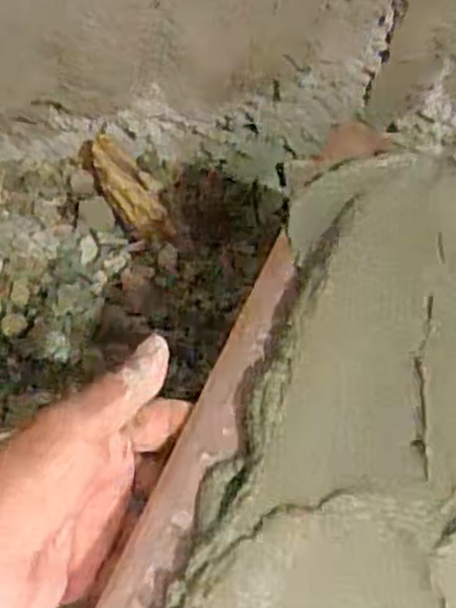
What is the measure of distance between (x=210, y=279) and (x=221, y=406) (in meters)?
0.325

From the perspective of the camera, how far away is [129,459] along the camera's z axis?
37.0cm

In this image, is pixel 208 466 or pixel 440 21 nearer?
pixel 208 466

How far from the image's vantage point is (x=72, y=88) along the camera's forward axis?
2.055 ft

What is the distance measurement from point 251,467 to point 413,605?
0.262ft

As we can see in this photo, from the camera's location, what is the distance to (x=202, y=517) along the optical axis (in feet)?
1.123

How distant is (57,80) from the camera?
0.611m

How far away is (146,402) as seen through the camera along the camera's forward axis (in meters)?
0.363

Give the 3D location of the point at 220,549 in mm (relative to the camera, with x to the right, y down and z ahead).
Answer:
(-4, 95, 325)

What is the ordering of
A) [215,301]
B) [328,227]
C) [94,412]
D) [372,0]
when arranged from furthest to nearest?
1. [215,301]
2. [372,0]
3. [328,227]
4. [94,412]

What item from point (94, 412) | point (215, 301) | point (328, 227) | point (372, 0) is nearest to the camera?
point (94, 412)

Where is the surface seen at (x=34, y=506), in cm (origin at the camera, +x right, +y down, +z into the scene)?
(-7.7, 7.9, 31.4)

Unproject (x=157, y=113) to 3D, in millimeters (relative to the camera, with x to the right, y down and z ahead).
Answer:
(-62, -170, 673)

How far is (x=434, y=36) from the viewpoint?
0.618m

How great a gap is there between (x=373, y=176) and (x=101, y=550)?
0.244 meters

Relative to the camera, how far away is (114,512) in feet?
1.233

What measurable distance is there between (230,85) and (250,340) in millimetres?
321

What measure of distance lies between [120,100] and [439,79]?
0.270 m

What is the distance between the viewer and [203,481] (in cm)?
35.1

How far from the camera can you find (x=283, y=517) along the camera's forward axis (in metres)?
0.342

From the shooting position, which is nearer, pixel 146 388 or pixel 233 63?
pixel 146 388

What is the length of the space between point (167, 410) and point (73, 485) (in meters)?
0.065
